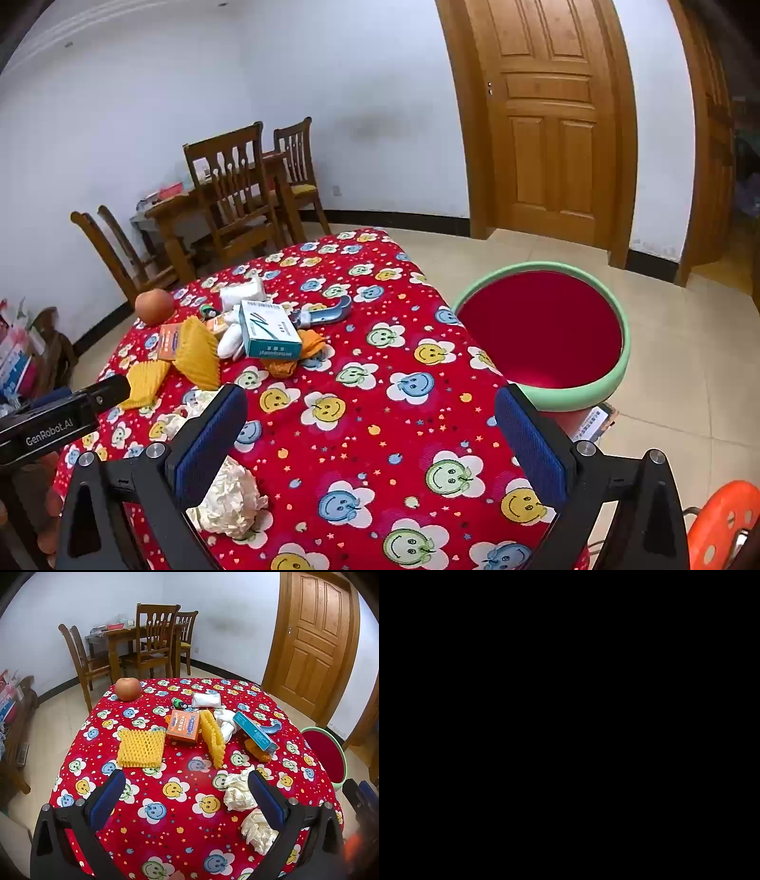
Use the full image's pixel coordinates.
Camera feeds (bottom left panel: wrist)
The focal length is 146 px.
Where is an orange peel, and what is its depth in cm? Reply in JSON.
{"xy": [258, 752], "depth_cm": 22.5}
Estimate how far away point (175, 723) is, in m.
0.233
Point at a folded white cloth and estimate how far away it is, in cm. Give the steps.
Pixel: (205, 700)
Edges: (191, 700), (221, 700)
Size in pixels = 221 − 191 = 30 px
True size ≈ 7.0 cm
Distance = focal length × true size ÷ size in pixels = 146 × 7.0 ÷ 30 = 34.1 cm
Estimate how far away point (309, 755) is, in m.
0.246
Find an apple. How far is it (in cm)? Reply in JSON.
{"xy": [128, 689], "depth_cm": 34.7}
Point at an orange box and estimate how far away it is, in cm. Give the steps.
Pixel: (184, 726)
Edges: (168, 724), (198, 727)
Size in pixels = √((198 − 168)² + (727 − 724)²) = 30 px
True size ≈ 4.8 cm
Distance = focal length × true size ÷ size in pixels = 146 × 4.8 ÷ 30 = 23.4 cm
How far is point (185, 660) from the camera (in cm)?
223.1
